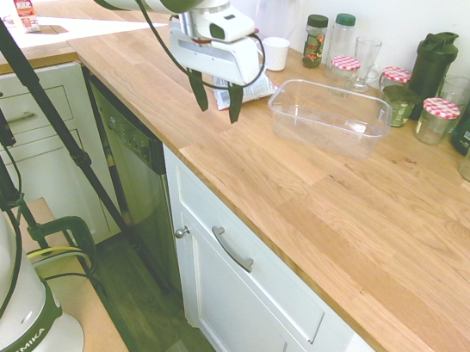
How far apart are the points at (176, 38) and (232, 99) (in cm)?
15.6
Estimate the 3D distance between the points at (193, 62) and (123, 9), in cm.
15.8
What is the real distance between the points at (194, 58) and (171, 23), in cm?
8.6
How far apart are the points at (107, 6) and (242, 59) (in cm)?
21.4
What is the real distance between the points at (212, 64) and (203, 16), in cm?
9.1
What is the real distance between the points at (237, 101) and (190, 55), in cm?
12.2
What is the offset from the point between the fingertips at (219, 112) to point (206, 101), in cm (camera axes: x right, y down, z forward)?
-3.1, -2.5, 1.3
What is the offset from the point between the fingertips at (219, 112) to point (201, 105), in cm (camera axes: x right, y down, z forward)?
-3.9, -1.5, 0.7
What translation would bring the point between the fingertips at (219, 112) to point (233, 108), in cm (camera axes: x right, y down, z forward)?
3.5, -0.1, -5.1
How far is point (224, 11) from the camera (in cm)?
55.6
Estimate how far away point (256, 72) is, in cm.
58.9
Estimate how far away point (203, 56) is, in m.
0.612
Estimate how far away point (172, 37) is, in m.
0.639
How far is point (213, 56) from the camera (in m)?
0.595
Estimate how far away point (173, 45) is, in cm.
64.9
